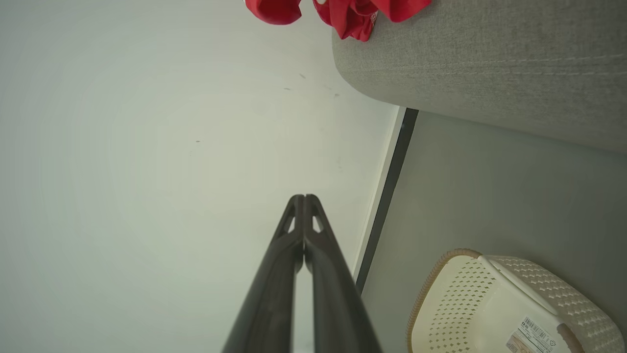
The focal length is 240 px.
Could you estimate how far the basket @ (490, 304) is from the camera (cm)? Somewhere near 46.1 cm.
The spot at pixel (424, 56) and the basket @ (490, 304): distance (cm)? Looks like 49.8 cm.
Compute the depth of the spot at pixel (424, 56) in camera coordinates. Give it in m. Estimated at 0.204 m.
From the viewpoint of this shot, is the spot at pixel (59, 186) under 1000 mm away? yes
